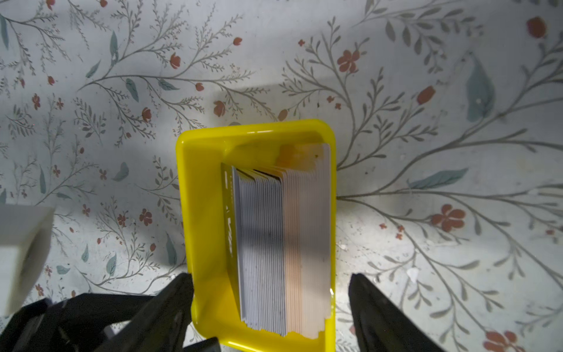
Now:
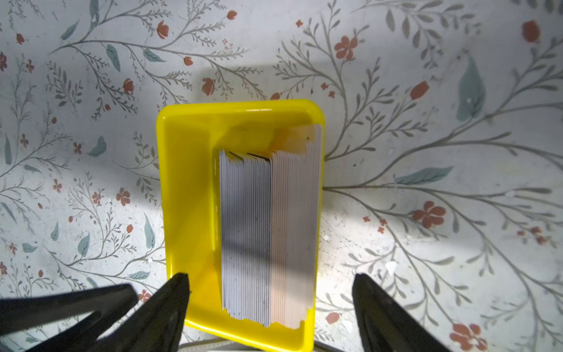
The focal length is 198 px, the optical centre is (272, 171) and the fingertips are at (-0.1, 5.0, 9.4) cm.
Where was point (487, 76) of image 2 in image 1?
[495, 75]
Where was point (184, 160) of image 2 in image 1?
[201, 180]
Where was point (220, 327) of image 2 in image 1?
[238, 339]
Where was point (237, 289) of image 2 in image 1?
[253, 300]
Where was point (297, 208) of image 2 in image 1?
[309, 223]
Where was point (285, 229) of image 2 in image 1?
[298, 242]
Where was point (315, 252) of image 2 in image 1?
[331, 263]
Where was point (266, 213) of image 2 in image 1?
[279, 229]
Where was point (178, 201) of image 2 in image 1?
[197, 218]
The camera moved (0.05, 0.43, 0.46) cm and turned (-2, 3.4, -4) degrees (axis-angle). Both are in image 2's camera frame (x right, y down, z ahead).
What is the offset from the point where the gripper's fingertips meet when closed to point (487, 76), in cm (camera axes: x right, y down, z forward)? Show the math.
Same point in image 1: (495, 75)
Lens distortion: small, but non-square pixels can throw off triangulation
Depth by eye ≈ 10.3 cm
Right of the camera ≈ 11.3 cm
Down from the camera ≈ -4.7 cm
Offset = (right, down, depth) − fingertips = (11.3, -4.7, 10.3) − (-0.1, 5.0, 9.4) = (11.4, -9.7, 0.9) cm
Between the fingers? no
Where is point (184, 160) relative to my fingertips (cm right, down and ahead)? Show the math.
Same point in image 1: (201, 180)
Lens distortion: small
Corrected for the turn = (201, 180) rotated by (2, -3.4, 4) degrees = (187, 168)
Shift in y = 168 − 160 = 8 px, too small to triangulate
Depth by eye ≈ 12.7 cm
Right of the camera = (x − centre x) × depth / focal length = (184 − 272) × 12.7 / 198 = -5.6 cm
Down from the camera = (y − centre y) × depth / focal length = (160 − 171) × 12.7 / 198 = -0.7 cm
Offset = (right, down, depth) − fingertips = (-5.6, -0.7, 12.7) − (-0.1, 5.0, 9.4) = (-5.5, -5.7, 3.3) cm
Between the fingers? no
